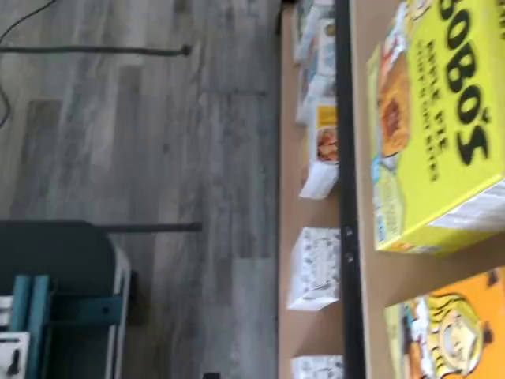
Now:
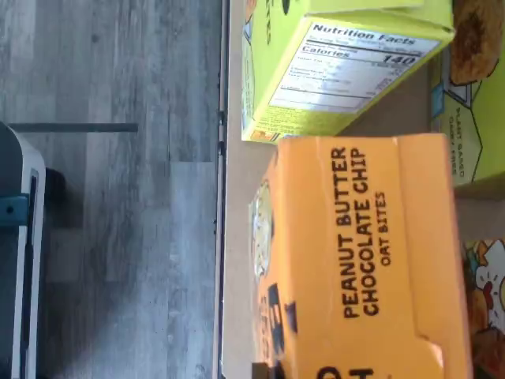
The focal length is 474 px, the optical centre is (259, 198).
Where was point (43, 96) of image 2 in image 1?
[118, 200]
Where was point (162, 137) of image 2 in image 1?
[225, 236]
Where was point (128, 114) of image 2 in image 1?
[193, 215]
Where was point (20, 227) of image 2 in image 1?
[111, 327]
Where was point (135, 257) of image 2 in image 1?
[198, 355]
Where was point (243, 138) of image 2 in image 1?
[378, 248]
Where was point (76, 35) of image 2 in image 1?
[149, 146]
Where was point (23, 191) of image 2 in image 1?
[115, 292]
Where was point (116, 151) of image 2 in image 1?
[182, 250]
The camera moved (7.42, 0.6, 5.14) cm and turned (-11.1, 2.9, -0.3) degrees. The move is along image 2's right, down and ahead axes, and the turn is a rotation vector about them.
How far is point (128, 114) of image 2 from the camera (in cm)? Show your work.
In image 1: (193, 215)
Lens distortion: small
Without the rotation = (193, 215) rotated by (11.1, -2.9, 0.3) degrees = (167, 122)
Shift in x = 167 - 128 = 39 px
Pixels from centre = 167 - 259 = -92 px
Depth = (focal length × move right - pixels from centre × move ahead) / shift = (474 × 7.42 - (-92) × 5.14) / 39 = (3517.08 - (-472.88)) / 39 = 3989.96 / 39 = 102.3 cm
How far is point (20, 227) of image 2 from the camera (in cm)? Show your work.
In image 1: (111, 327)
Lens distortion: small
Without the rotation = (111, 327) rotated by (11.1, -2.9, 0.3) degrees = (89, 233)
Shift in x = 89 - 20 = 69 px
Pixels from centre = 89 - 259 = -170 px
Depth = (focal length × move right - pixels from centre × move ahead) / shift = (474 × 7.42 - (-170) × 5.14) / 69 = (3517.08 - (-873.8)) / 69 = 4390.88 / 69 = 63.6 cm
